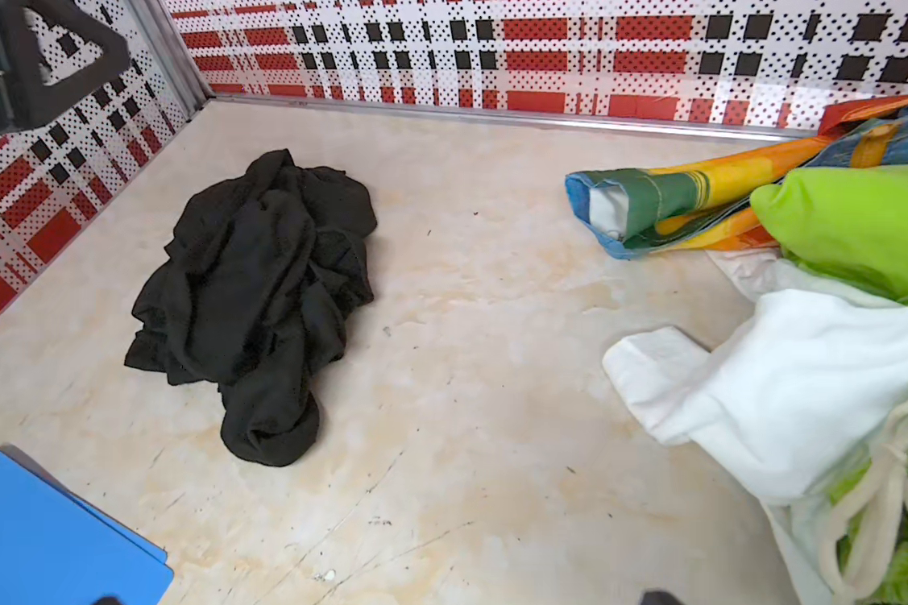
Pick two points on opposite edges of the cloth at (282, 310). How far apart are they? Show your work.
Actual size ≈ 15.5 cm
Edge pixels: (163, 262), (347, 337)
Apparent size = √((347 − 163)² + (337 − 262)²) = 199 px
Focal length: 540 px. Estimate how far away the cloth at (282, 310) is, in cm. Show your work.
Distance from the camera = focal length × actual size ÷ apparent size = 540 × 15.5 ÷ 199 = 42.1 cm
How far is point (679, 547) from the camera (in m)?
0.313
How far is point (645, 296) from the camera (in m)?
0.418
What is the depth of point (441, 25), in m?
0.610
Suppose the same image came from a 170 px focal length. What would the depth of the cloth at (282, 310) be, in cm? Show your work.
Distance from the camera = focal length × actual size ÷ apparent size = 170 × 15.5 ÷ 199 = 13.2 cm
